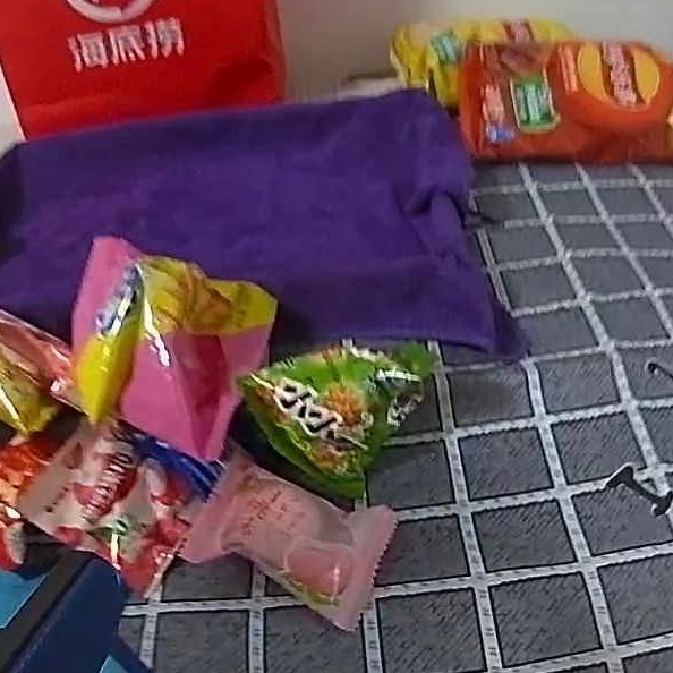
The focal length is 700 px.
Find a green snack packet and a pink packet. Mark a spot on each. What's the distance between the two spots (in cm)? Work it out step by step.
Green snack packet: at (330, 408), depth ≈ 27.6 cm
Pink packet: at (323, 551), depth ≈ 25.5 cm
Offset across the image ≈ 5.3 cm
Depth offset = 27.6 − 25.5 = 2.1 cm
Total distance = √(offset across the image² + depth offset²) = √(5.3² + 2.1²) = 5.7 cm
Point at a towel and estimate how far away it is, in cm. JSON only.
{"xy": [335, 203], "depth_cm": 44.4}
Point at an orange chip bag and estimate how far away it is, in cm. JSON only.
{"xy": [606, 101], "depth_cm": 46.6}
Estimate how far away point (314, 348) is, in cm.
35.4
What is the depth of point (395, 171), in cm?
45.7
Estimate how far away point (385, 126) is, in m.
0.477
